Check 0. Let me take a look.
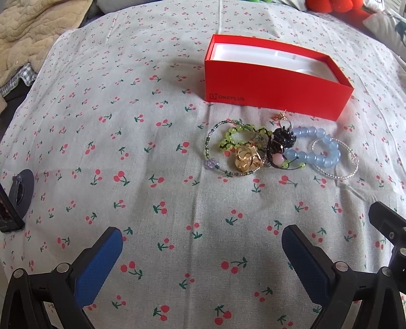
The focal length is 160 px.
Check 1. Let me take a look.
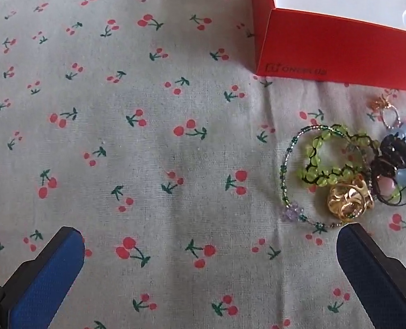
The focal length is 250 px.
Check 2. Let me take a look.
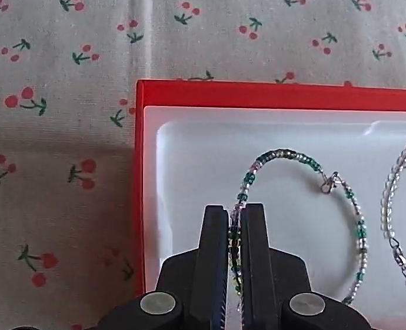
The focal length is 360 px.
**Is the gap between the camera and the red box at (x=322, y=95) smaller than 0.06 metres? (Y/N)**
N.

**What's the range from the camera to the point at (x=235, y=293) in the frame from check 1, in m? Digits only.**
0.138

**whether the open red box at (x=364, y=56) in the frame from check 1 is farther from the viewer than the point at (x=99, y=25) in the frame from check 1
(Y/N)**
N.

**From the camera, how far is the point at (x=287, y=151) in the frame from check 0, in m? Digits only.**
0.175

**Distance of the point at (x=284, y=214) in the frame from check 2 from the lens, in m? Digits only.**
0.148

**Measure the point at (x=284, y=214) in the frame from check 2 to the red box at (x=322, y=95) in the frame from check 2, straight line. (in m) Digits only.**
0.045

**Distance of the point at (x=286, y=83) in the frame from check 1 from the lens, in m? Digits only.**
0.184

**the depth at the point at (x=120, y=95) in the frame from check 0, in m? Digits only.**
0.227

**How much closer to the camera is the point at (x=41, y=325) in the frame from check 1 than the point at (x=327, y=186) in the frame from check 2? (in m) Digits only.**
0.080

